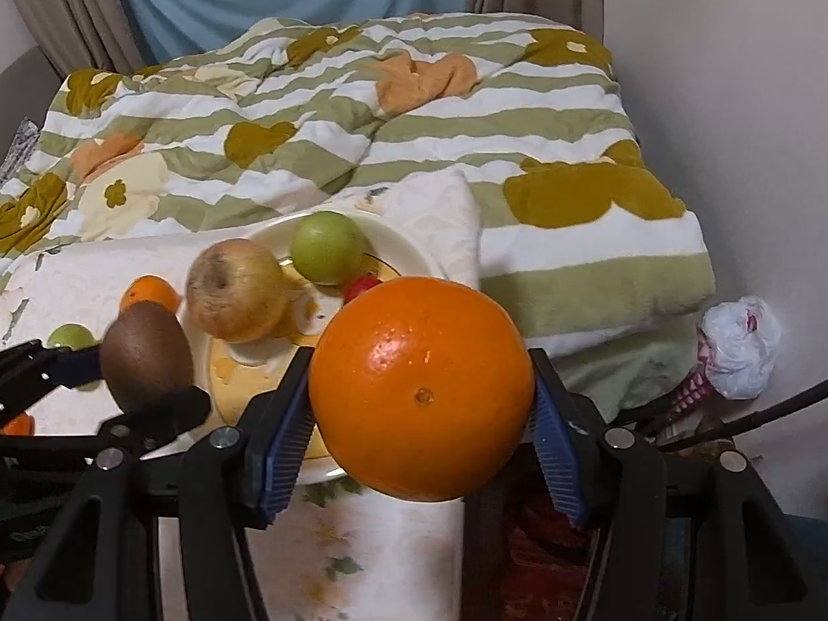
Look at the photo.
Is the green apple at pixel x=330, y=245 small enough across to fit a 81mm opening? True or false?
True
nearer the camera? the plate or the kiwi
The nearer one is the kiwi.
Give me the range from the camera to the green apple at pixel x=330, y=245.
The camera is 268mm from the green apple at pixel x=330, y=245.
